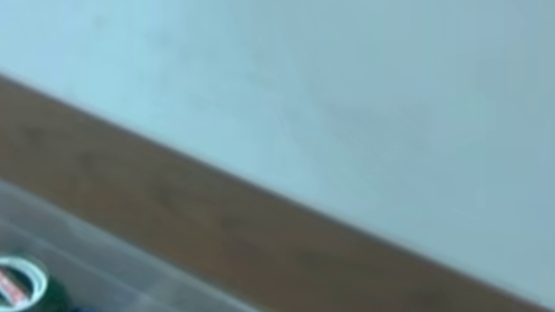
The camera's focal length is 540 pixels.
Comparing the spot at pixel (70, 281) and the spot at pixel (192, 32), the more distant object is the spot at pixel (192, 32).
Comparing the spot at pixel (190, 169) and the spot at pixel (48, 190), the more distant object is the spot at pixel (190, 169).
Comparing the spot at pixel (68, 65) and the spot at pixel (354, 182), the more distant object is the spot at pixel (68, 65).
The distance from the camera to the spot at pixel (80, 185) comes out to 632 millimeters.
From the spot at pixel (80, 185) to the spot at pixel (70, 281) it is 218 millimeters.
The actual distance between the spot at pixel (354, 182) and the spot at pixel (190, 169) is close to 220 millimeters.
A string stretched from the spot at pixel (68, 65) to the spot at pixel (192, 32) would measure 213 millimeters.
